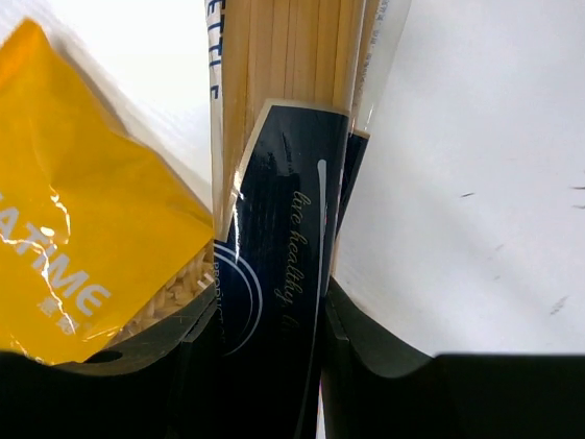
Tell me if the point at 83,268 is nearer to the camera than 0.15 meters. Return a boolean.
False

please estimate depth for the point at 476,288
I'd say 0.288 meters.

Which one is more in the foreground, the point at 121,190 or the point at 543,240?
The nearer one is the point at 121,190.

